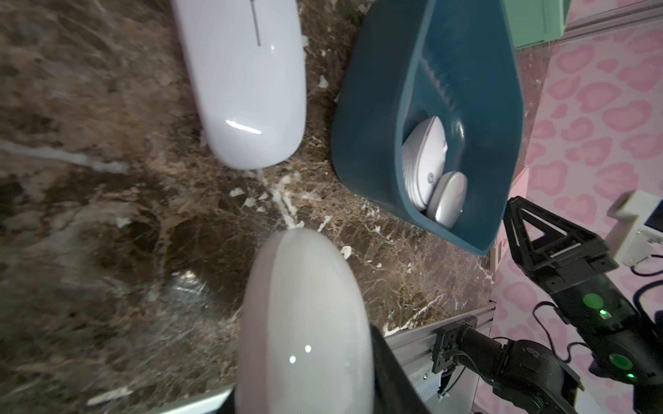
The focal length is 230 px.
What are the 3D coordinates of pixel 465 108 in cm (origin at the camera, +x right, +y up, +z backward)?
(16.6, 10.7, -27.0)

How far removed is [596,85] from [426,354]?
30.87 inches

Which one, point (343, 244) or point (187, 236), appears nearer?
point (187, 236)

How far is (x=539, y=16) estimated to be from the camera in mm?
199

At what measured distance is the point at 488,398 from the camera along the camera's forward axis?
7.1cm

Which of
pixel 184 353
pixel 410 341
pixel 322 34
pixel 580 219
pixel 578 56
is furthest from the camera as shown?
pixel 578 56

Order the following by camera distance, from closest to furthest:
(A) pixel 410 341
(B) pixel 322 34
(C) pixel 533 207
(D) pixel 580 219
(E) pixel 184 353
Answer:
(E) pixel 184 353 < (B) pixel 322 34 < (C) pixel 533 207 < (A) pixel 410 341 < (D) pixel 580 219

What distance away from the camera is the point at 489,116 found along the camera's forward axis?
267 mm

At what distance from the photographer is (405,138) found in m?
0.227

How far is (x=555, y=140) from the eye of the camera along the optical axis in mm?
636

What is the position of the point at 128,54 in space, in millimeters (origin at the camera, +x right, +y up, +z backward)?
(-79, 58, -94)

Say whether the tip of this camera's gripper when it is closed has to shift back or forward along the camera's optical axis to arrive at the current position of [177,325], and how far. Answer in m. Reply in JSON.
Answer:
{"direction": "forward", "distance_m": 0.026}

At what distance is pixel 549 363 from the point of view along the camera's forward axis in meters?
0.335

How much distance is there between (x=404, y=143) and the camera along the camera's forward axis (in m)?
0.216

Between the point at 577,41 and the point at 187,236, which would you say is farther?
the point at 577,41

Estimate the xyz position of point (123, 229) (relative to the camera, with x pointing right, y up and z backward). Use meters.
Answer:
(-0.087, -0.009, -0.101)

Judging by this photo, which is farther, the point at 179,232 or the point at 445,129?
the point at 445,129

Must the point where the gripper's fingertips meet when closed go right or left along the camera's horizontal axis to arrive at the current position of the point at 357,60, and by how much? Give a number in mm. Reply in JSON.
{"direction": "right", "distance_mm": 21}

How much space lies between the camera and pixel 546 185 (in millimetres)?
635

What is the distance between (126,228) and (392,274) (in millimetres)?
231

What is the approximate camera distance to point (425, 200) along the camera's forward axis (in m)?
0.208

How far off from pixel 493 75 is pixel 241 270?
0.274 metres

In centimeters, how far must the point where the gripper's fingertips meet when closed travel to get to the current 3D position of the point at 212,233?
7.7

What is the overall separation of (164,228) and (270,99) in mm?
77

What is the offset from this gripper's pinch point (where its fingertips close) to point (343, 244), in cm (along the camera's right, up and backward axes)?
(1.7, 2.1, -10.1)

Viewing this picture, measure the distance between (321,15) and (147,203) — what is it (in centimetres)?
14.4
